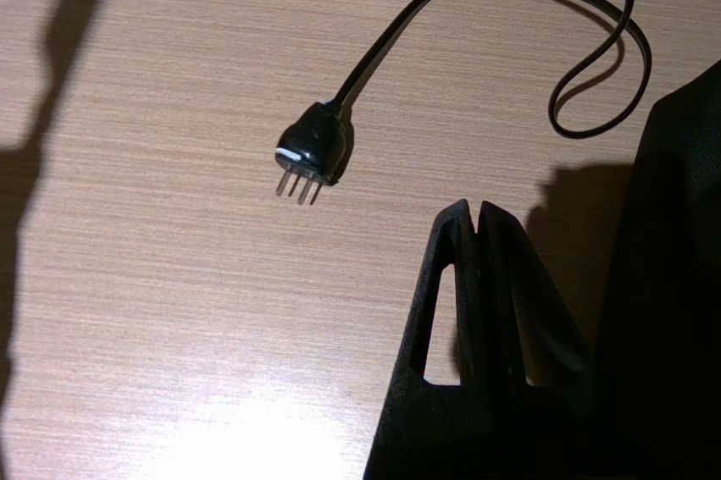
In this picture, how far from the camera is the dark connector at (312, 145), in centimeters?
26.6 cm

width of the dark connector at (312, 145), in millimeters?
31 mm

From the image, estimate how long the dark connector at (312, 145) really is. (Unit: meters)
0.049 m

